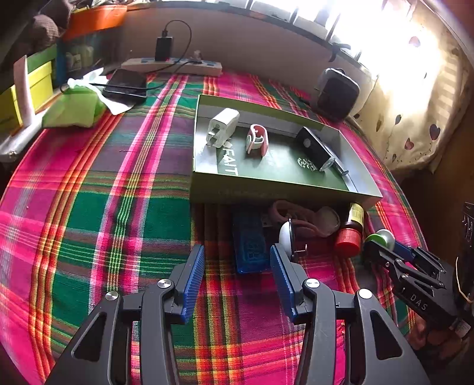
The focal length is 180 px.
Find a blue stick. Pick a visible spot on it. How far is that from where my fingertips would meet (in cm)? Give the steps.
Where the fingertips would meet: pixel (236, 248), depth ≈ 13.1 cm
Blue stick: pixel (248, 244), depth ≈ 12.5 cm
Ahead = object depth - fingertip depth = 12.5 - 13.1 = -0.6 cm
Right of the fingertips ≈ 0.9 cm
Down from the fingertips ≈ -0.4 cm
Straight-line distance = sqrt(ahead^2 + right^2 + down^2) = sqrt((-0.6)^2 + 0.9^2 + (-0.4)^2) = 1.2 cm
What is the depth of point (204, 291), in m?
0.112
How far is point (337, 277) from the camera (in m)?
0.143
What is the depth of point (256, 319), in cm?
10.8
